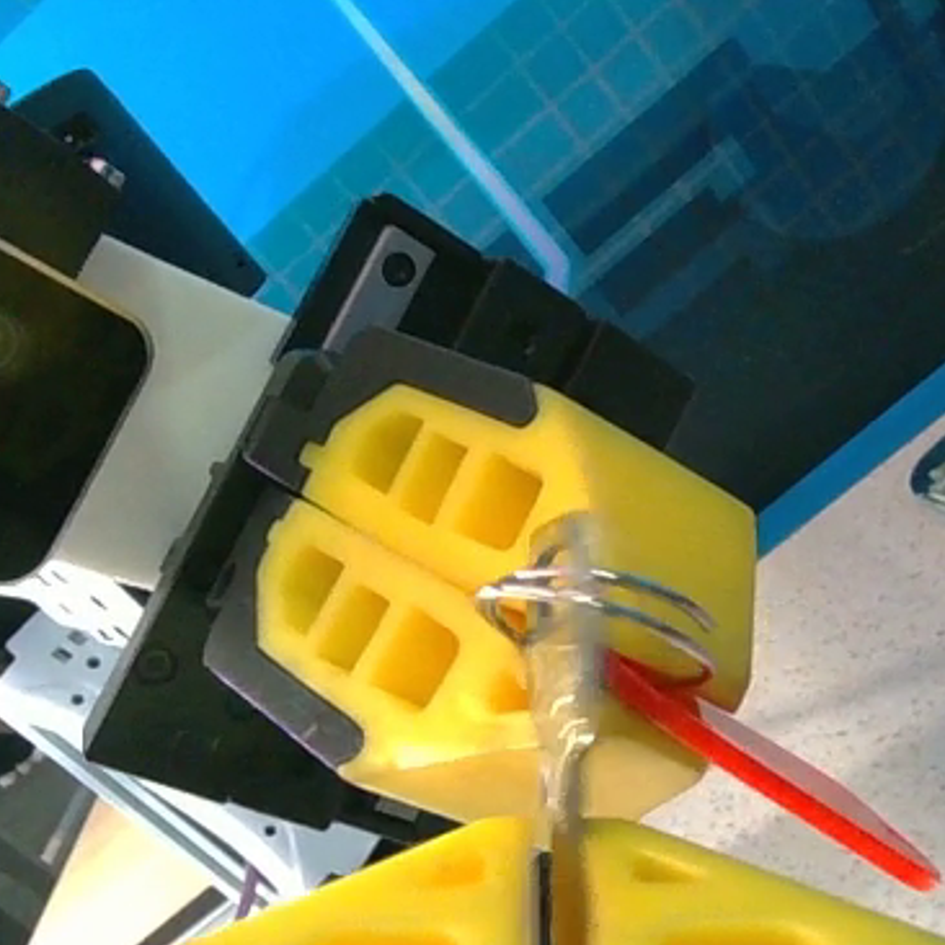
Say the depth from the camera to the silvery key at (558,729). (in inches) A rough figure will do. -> 4 inches.
